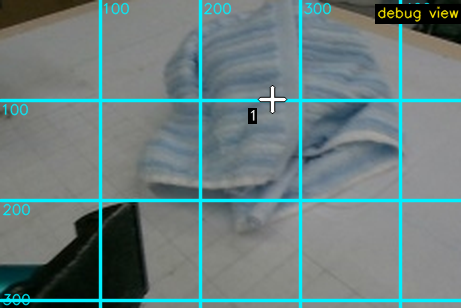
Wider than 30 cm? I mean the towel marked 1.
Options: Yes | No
No

